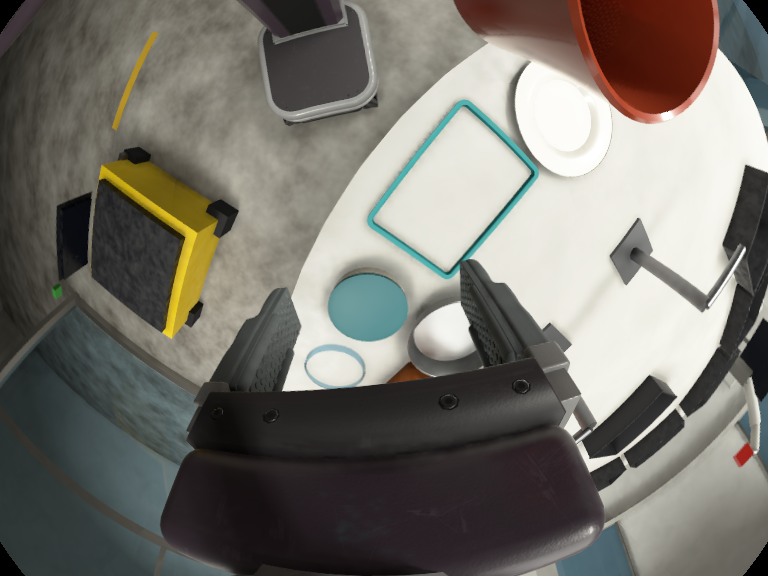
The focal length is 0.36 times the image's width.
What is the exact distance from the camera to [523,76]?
247mm

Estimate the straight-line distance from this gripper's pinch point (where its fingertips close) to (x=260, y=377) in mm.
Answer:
76

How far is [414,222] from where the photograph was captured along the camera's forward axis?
14.06 inches

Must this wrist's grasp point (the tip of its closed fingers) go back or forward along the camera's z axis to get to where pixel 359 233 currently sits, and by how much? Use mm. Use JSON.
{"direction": "forward", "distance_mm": 209}

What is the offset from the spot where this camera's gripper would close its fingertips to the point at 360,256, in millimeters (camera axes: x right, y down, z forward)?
(-27, -48, 225)

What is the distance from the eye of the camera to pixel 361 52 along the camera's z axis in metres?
0.694

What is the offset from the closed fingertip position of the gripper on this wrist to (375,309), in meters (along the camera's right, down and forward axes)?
(-0.007, 0.026, 0.233)

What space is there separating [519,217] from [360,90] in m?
0.747

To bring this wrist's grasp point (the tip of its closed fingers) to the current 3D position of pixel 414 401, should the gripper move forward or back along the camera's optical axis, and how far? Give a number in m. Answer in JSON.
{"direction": "back", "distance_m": 0.094}

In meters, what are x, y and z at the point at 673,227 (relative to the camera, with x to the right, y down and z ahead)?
(0.622, -0.130, 0.351)

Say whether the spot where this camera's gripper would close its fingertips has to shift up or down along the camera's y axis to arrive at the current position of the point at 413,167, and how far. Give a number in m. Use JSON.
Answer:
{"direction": "up", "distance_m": 0.154}

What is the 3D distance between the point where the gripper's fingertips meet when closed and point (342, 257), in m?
0.236

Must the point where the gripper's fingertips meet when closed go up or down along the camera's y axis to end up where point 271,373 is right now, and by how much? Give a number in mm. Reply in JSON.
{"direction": "down", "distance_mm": 34}

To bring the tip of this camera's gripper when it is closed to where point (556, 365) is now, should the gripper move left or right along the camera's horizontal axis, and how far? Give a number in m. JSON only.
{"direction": "right", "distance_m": 0.056}

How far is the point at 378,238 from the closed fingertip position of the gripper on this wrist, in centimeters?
22.5

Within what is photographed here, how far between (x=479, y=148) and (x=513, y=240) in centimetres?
14.2

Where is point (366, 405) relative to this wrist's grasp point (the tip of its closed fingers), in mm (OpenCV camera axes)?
(1, 23, -93)

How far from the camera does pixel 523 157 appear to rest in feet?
1.001

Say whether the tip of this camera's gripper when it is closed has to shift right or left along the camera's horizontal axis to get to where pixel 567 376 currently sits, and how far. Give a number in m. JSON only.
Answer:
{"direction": "right", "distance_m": 0.058}

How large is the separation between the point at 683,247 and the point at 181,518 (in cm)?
83.6
